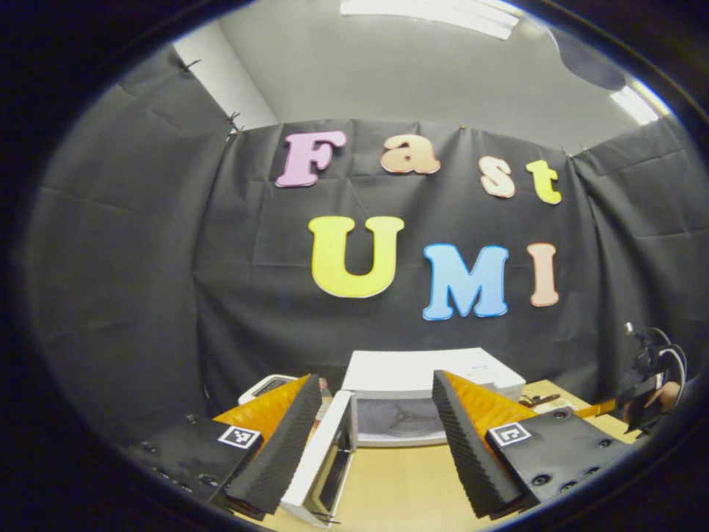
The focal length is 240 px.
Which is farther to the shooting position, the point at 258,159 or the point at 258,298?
the point at 258,159

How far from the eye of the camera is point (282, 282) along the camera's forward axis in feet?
2.789

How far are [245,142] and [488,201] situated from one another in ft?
4.016

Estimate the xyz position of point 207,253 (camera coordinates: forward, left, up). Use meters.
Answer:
(0.876, 0.637, 0.066)

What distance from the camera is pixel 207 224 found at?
89.4cm

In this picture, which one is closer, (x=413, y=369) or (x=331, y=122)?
(x=413, y=369)

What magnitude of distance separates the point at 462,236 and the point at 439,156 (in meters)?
0.438

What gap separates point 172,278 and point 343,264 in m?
0.695

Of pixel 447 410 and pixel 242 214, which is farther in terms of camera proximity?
pixel 242 214

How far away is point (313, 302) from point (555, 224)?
3.889ft

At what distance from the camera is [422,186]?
0.890 meters

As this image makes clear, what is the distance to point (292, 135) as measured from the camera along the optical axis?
3.190 feet

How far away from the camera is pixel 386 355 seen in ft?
2.183

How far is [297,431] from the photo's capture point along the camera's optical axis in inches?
3.45

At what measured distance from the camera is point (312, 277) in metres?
0.849

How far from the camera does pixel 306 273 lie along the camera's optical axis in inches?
33.57

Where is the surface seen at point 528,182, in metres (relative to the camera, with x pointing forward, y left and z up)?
(0.868, -0.848, 0.480)
